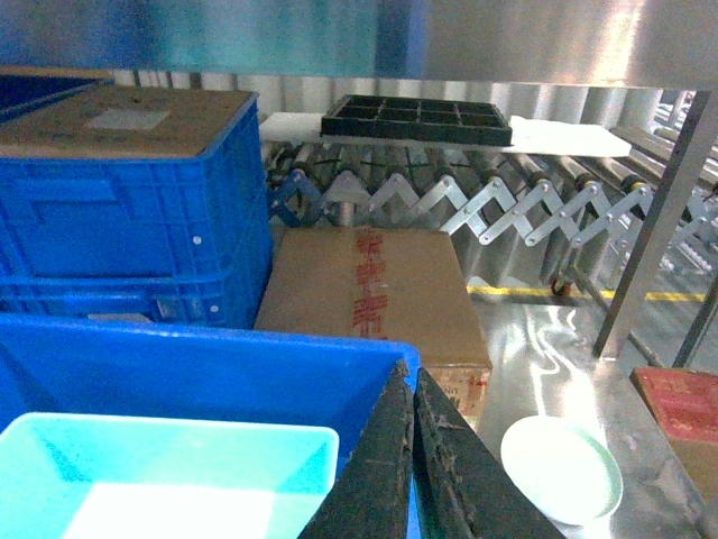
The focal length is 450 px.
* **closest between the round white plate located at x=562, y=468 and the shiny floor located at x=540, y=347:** the round white plate
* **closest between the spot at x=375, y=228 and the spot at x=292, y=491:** the spot at x=292, y=491
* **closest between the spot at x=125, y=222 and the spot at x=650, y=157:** the spot at x=125, y=222
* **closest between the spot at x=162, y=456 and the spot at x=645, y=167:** the spot at x=162, y=456
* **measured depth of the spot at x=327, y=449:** 0.452 m
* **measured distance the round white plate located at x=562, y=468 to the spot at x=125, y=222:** 0.766 m
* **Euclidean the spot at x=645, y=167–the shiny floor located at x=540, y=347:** 0.573 m
